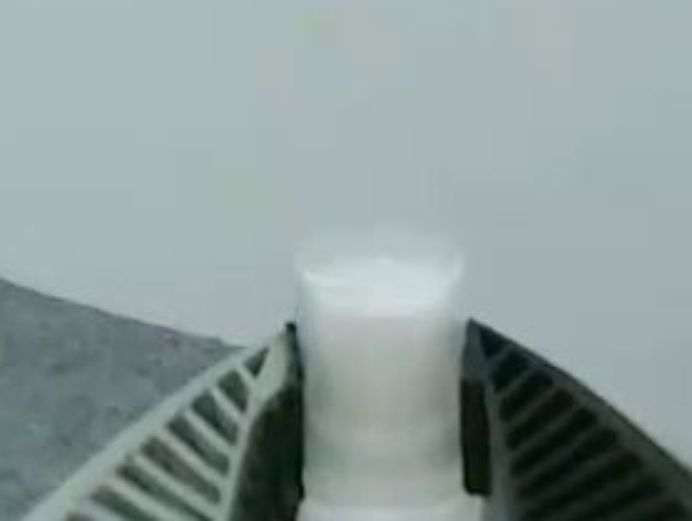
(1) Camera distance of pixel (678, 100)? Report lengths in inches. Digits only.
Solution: 20.3
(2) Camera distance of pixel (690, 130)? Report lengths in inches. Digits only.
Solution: 20.6
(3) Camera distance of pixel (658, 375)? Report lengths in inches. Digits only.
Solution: 23.1
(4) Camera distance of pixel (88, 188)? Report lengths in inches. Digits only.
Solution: 21.1
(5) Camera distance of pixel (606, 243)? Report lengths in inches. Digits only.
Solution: 21.6
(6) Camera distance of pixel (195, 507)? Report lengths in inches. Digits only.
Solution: 3.9
